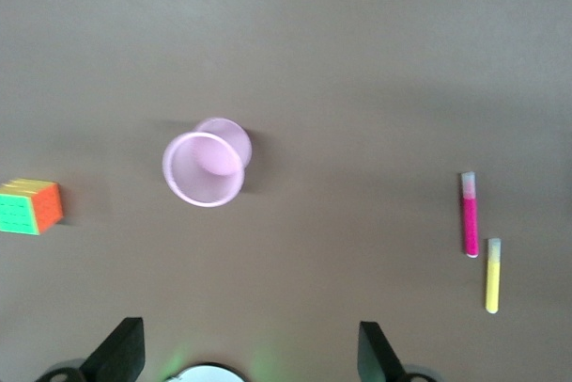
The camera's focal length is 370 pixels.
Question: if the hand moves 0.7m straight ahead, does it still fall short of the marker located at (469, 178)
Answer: no

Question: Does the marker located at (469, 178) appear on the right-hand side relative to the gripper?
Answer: yes

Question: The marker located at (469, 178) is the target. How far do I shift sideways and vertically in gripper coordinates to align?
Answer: 0.271m right and 0.070m up

